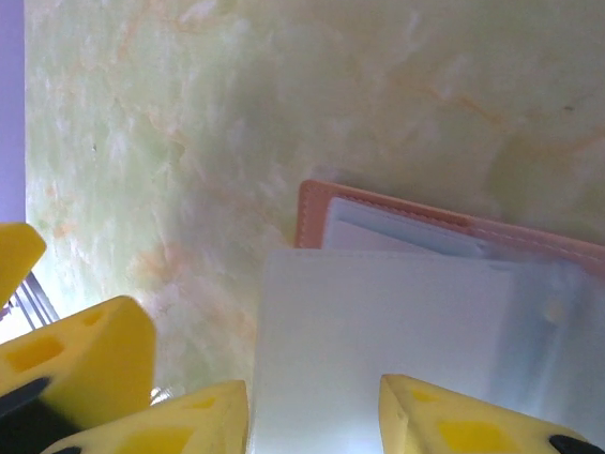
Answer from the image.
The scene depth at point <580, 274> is 0.089 metres.
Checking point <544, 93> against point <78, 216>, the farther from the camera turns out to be point <78, 216>.
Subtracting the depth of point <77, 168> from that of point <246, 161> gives -0.144 metres.
